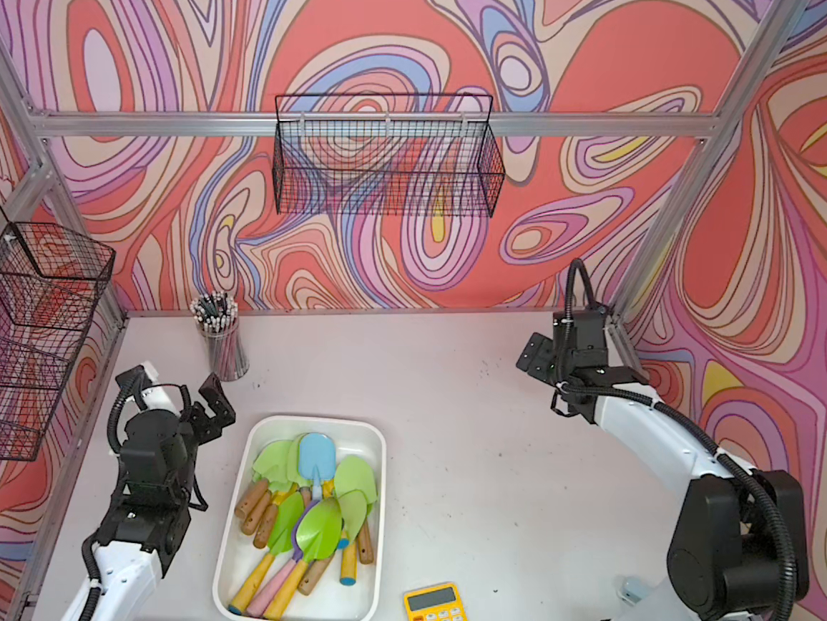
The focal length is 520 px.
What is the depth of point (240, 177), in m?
1.01
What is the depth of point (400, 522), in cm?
91.2
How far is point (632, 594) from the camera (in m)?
0.81
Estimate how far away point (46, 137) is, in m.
0.91
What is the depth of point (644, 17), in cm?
80.5
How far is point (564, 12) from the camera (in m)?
0.81
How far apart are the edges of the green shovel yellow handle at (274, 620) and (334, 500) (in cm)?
19.7
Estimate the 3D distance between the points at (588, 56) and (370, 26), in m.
0.35
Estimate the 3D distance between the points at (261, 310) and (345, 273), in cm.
23.0
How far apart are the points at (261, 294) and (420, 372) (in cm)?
41.2
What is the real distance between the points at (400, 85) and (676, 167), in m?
0.55
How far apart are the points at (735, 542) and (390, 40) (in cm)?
81.9
